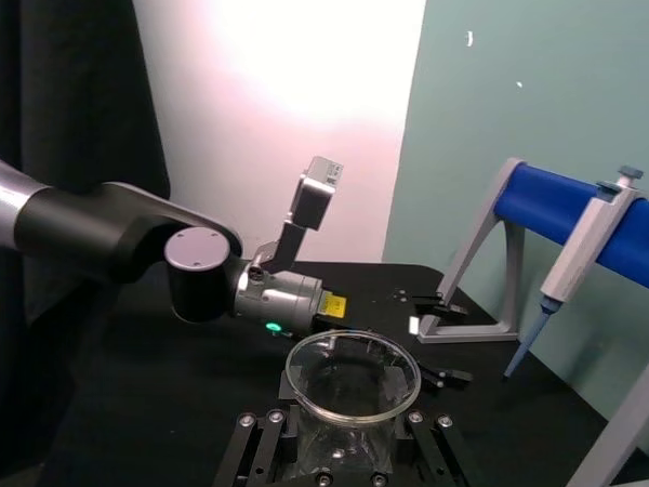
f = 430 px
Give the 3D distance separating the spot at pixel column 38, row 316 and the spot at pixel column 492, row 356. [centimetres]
76.0cm
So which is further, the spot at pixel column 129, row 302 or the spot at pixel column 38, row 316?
The spot at pixel column 38, row 316
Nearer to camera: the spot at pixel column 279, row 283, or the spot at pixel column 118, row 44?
The spot at pixel column 279, row 283
